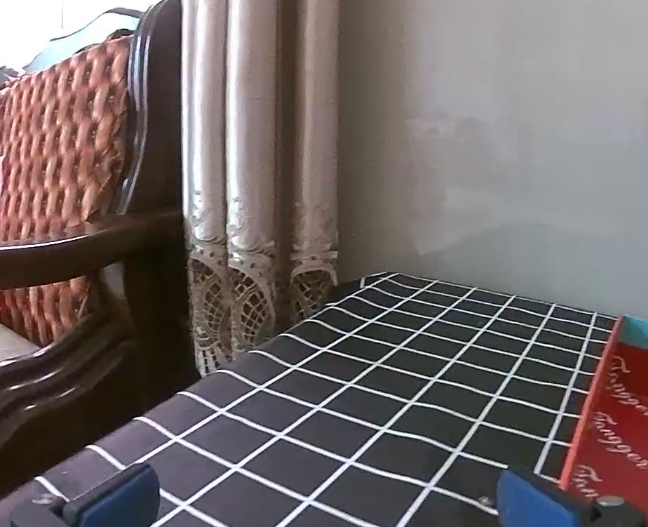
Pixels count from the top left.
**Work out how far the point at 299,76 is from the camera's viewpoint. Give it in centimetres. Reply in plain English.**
The point at 299,76 sits 57.9 cm from the camera.

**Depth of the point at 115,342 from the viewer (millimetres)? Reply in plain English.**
Relative to the camera, the point at 115,342 sits at a depth of 664 mm.

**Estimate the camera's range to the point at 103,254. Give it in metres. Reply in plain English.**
The camera is separated from the point at 103,254 by 0.589 m.

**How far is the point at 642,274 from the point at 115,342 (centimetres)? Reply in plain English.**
In the real scene, the point at 642,274 and the point at 115,342 are separated by 66.0 cm, point to point.

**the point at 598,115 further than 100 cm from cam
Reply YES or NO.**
NO

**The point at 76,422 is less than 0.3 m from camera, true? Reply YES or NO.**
NO

